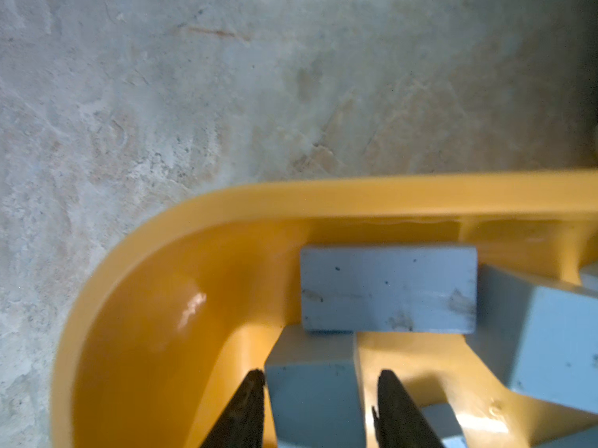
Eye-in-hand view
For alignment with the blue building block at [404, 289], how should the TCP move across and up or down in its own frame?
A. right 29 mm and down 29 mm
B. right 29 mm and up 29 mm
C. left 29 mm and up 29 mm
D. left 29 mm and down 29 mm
B
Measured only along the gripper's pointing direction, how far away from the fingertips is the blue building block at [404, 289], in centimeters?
1.1 cm
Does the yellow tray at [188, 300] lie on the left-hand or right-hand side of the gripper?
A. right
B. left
B
